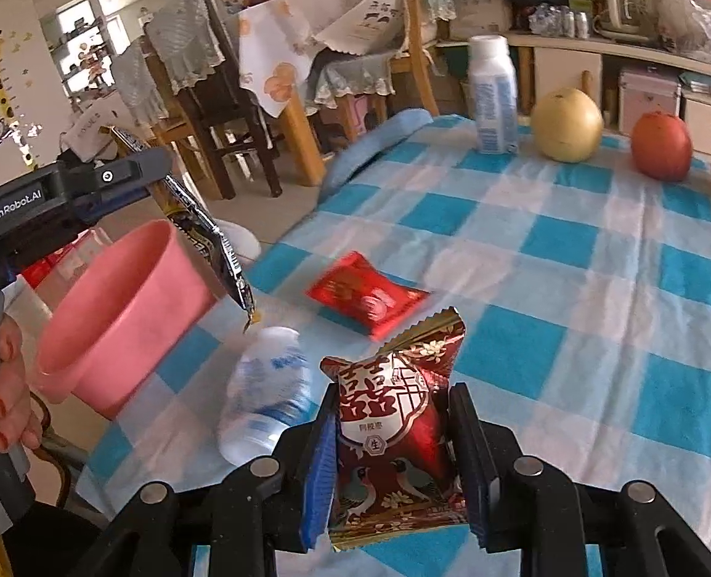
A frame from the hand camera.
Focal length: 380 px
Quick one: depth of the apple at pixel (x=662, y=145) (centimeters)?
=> 25.7
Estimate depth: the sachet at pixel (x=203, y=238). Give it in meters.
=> 0.207
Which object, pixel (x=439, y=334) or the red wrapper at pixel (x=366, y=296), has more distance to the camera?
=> red wrapper at pixel (x=366, y=296)
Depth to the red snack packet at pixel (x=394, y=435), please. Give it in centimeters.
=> 10.0
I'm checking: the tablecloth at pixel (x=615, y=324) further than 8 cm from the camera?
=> yes
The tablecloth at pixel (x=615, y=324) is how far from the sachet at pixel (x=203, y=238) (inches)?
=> 10.1
